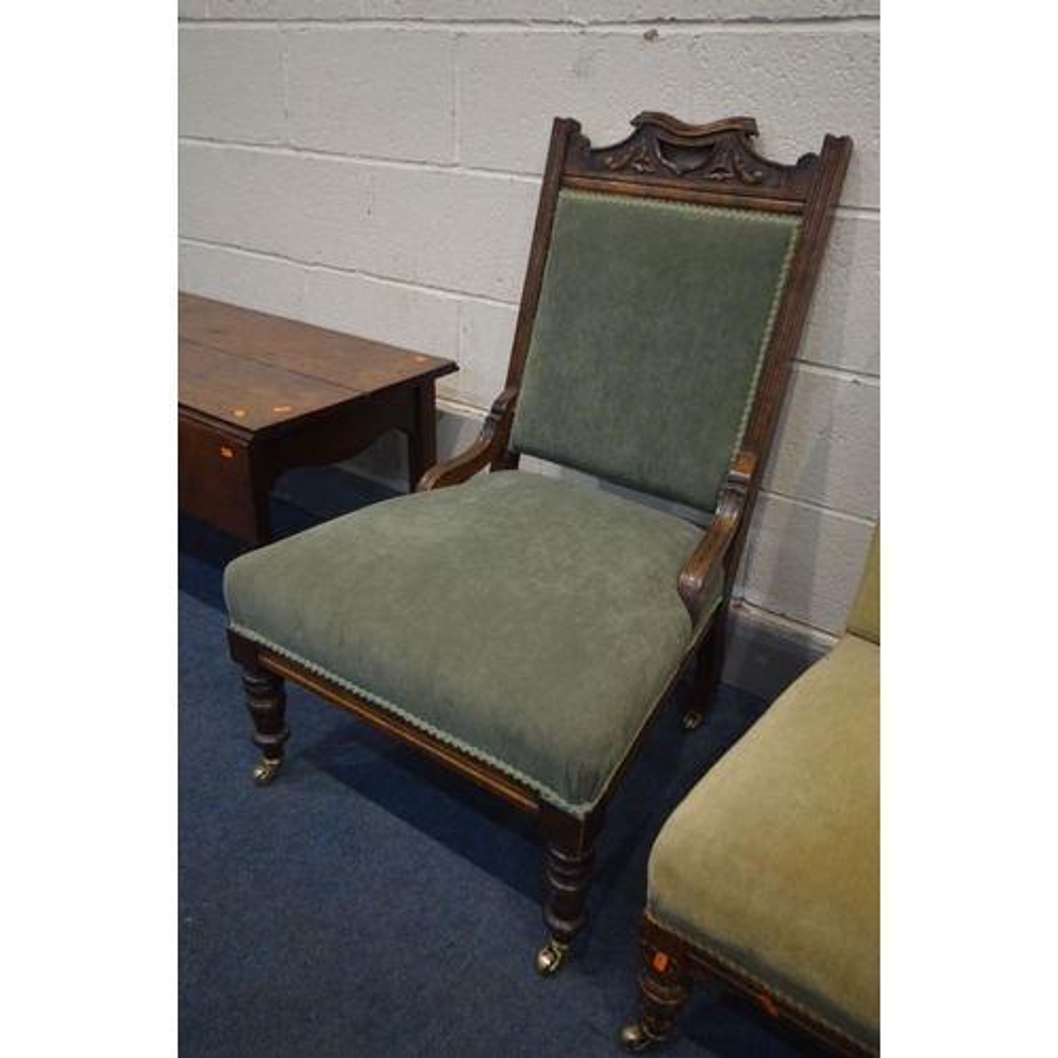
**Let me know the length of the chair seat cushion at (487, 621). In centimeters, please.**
It measures roughly 55.5 cm.

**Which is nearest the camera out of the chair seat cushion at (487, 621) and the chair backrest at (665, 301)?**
Going with the chair seat cushion.

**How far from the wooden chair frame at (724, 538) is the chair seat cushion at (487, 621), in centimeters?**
Estimated: 34.3 cm.

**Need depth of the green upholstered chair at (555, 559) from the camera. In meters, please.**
Around 1.446 m.

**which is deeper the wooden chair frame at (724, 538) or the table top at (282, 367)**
The table top, it's more distant.

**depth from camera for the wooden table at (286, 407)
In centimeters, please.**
The camera is 167.2 cm from the wooden table at (286, 407).

